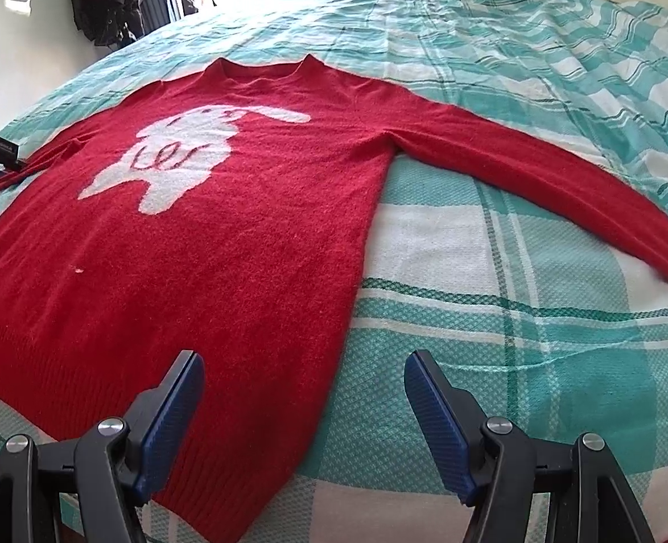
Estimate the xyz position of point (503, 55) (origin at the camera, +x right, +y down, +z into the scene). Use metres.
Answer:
(0.328, -0.397, 0.508)

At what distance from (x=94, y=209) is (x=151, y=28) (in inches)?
108.65

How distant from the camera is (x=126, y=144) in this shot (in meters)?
0.295

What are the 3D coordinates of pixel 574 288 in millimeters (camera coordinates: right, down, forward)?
(142, 11, 170)

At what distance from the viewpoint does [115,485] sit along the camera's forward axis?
5.0cm

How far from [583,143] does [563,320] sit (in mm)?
263

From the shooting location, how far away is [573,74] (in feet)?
1.459

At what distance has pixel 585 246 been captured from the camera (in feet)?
0.630

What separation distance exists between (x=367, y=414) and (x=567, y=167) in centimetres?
26.6

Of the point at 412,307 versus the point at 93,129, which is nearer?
the point at 412,307

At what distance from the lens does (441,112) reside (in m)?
0.322

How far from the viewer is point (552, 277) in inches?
6.96

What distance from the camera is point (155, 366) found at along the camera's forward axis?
13.9 cm

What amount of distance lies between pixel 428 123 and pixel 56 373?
352mm

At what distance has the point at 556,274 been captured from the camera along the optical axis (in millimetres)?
178

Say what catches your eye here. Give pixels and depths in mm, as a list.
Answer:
- red sweater (211, 242): 186 mm
- bed (552, 271): 180 mm

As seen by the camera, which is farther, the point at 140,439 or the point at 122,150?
the point at 122,150

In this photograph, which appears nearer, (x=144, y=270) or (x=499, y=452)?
(x=499, y=452)
